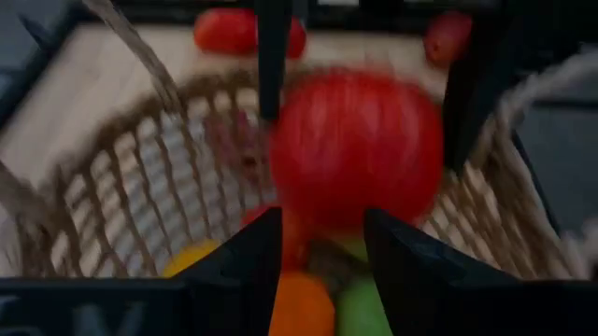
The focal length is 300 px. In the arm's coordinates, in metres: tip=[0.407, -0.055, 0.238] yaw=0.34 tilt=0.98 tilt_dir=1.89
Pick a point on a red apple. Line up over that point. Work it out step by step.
Red apple: pixel (355, 148)
Spot straight below the gripper: (309, 317)
Gap right in the image ≈ 0.011 m
Gap up in the image ≈ 0.027 m
Image right, in the arm's axes = (cos(yaw), sin(yaw)) = (cos(0.34), sin(0.34)) = (0.943, 0.333)
Image up, in the arm's axes = (-sin(yaw), cos(yaw)) = (-0.333, 0.943)
Move = gap right × image right + gap up × image up = 0.011 × (0.943, 0.333) + 0.027 × (-0.333, 0.943) = (0.001, 0.029) m
Goal = tip + move = (0.407, -0.055) + (0.001, 0.029) = (0.408, -0.026) m
Distance to move = √(0.001² + 0.029²) = 0.029 m
Lined up before the move (within 0.02 m)? 0.029 ≥ 0.02, so no
